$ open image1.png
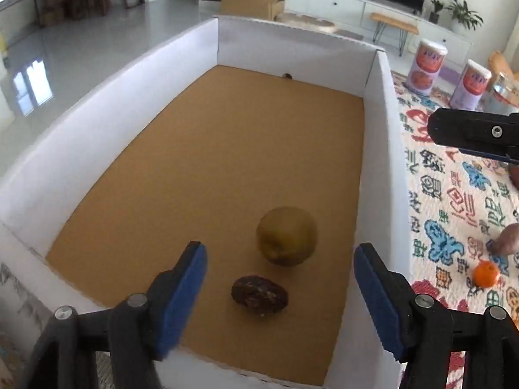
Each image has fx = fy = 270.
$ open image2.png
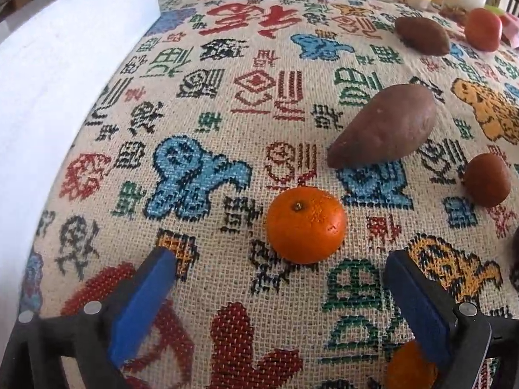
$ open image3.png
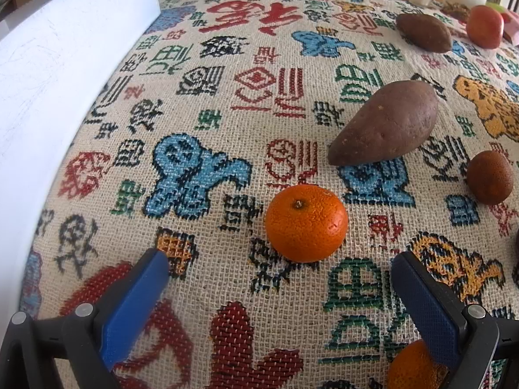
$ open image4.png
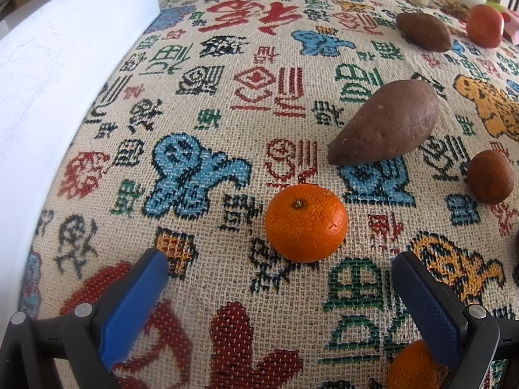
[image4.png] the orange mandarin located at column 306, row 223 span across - 33mm.
